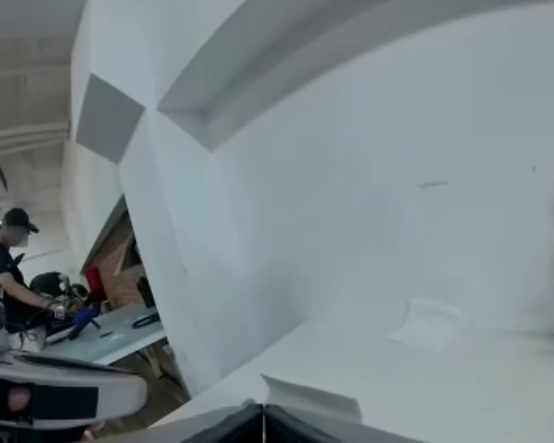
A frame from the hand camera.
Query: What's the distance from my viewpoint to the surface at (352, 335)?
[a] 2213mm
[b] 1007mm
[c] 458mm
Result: [c] 458mm
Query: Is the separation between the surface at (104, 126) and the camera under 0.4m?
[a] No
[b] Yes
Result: [a] No
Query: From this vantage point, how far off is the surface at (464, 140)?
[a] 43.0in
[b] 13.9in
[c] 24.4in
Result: [b] 13.9in
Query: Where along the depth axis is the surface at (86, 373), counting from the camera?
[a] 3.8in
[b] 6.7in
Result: [a] 3.8in
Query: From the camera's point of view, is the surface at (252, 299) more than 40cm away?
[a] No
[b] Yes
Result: [b] Yes
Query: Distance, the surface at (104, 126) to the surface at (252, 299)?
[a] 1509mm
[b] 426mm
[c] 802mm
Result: [c] 802mm
